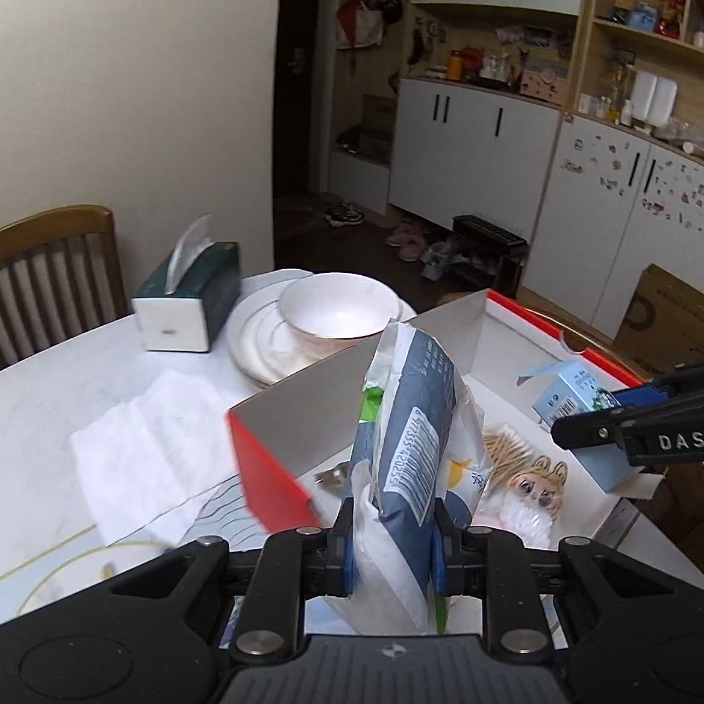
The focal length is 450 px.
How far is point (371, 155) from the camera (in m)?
2.502
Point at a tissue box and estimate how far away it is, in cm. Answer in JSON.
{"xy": [187, 295], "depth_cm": 43.0}
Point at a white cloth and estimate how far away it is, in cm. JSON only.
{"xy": [145, 434], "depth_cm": 37.7}
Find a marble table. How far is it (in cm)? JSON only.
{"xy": [6, 434], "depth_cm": 35.3}
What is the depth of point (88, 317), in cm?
97.1
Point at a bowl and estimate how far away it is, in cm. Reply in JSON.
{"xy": [338, 308], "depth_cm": 44.7}
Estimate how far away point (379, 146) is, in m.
2.426
